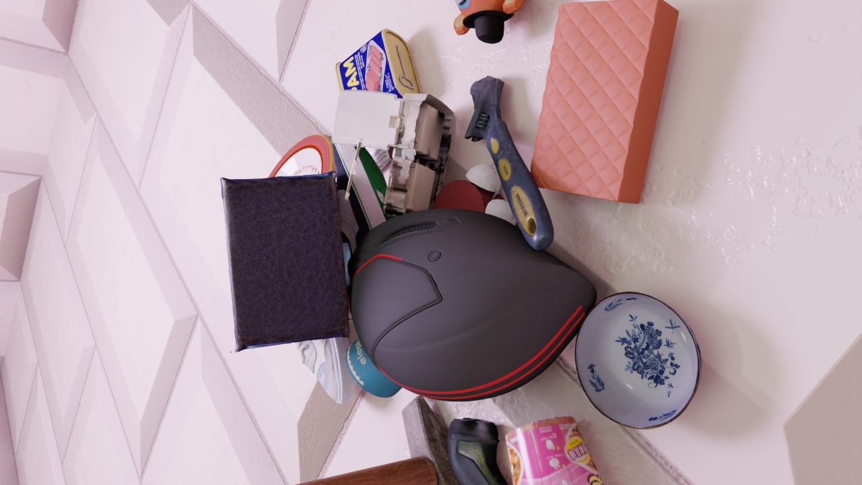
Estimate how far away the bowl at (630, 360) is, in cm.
53.7
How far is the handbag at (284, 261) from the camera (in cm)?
70.6
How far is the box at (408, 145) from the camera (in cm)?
69.3
